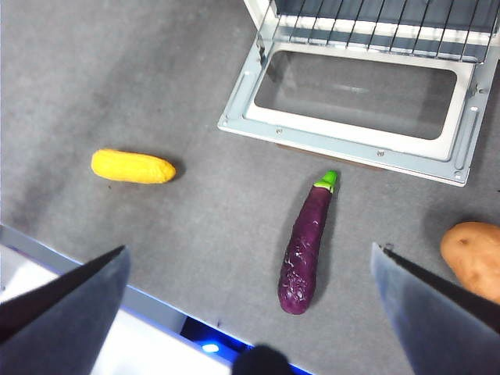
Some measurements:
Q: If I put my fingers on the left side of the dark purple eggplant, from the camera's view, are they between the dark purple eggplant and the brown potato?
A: No.
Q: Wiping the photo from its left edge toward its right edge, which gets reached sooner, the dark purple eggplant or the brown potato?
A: The dark purple eggplant.
